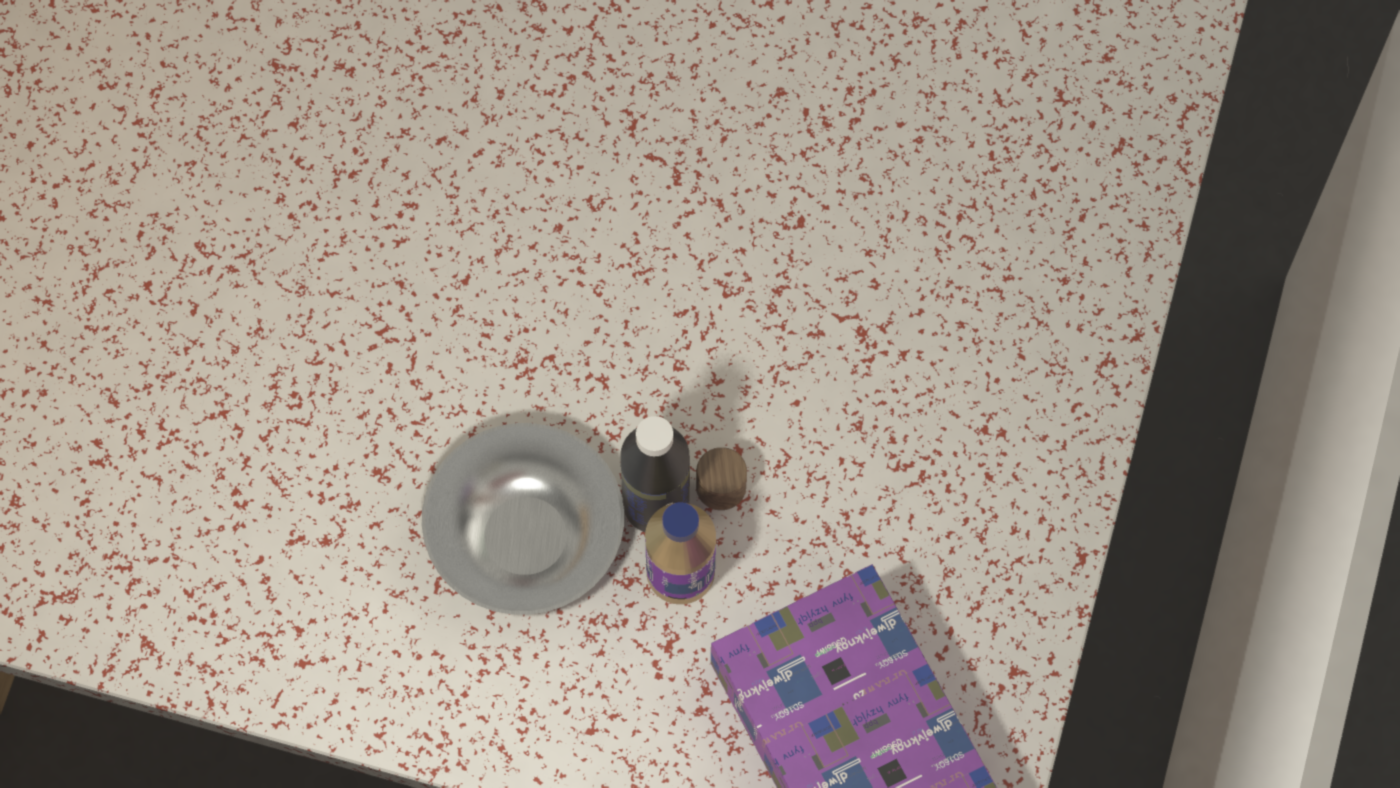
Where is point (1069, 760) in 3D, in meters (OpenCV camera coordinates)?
(0.403, 0.400, 3.747)

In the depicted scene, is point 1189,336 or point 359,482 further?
point 1189,336

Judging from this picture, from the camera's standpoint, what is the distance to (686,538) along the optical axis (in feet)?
9.19

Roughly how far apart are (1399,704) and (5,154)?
5.423 ft

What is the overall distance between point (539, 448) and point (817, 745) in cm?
35.8

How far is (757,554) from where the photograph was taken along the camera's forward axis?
293.6 cm

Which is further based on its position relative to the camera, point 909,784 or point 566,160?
point 566,160

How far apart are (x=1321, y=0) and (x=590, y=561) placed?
155.5 centimetres

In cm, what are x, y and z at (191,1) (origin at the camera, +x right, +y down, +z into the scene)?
(-46.2, -35.7, 312.1)

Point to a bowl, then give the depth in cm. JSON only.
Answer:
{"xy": [522, 518], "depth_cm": 294.2}

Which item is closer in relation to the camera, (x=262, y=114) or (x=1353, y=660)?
(x=1353, y=660)

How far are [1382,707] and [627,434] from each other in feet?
3.87

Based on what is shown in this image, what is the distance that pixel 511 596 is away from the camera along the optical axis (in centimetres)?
290.6

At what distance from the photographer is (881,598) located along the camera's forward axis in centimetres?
285.9

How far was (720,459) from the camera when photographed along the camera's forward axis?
2922 millimetres

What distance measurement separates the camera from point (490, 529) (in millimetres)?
2939

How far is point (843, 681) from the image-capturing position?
2.83m

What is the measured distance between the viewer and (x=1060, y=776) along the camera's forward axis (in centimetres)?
374.0
